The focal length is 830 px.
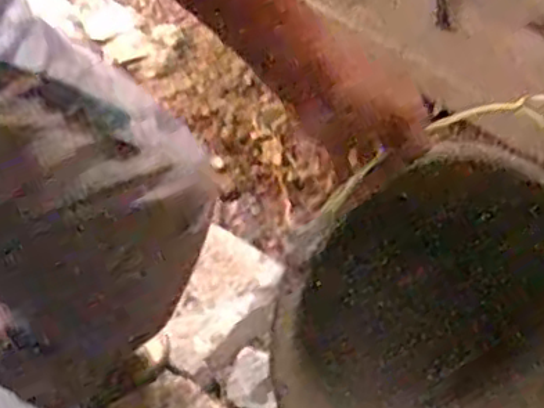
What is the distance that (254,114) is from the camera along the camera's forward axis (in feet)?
4.254

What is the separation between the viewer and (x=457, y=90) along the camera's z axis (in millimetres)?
1076

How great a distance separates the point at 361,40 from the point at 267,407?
0.500m

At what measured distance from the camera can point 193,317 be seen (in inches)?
42.85

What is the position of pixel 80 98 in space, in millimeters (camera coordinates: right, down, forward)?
(-144, -80, 651)

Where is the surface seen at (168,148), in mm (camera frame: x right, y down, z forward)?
(-86, -47, 713)

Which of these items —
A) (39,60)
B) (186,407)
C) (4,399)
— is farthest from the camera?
(186,407)

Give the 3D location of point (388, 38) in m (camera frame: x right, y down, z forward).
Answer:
(0.156, -0.222, 1.103)

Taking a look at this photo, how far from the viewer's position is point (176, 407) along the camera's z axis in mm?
1006

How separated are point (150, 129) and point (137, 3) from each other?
32.38 inches

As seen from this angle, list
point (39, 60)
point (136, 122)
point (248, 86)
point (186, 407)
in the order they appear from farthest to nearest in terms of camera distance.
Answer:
point (248, 86) → point (186, 407) → point (136, 122) → point (39, 60)

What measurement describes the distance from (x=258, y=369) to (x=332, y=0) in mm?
501

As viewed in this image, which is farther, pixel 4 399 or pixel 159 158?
pixel 159 158

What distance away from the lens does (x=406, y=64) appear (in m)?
1.095

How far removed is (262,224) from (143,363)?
0.259 m

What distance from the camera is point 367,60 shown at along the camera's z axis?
113.5 cm

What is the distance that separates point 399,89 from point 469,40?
12.8 centimetres

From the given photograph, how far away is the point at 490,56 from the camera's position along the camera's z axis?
102.0 cm

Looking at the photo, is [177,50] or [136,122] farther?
[177,50]

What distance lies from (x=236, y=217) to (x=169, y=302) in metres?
0.353

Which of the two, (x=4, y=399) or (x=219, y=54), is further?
(x=219, y=54)

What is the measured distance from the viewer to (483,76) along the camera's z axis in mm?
1041

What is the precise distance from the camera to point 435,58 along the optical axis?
1067 millimetres
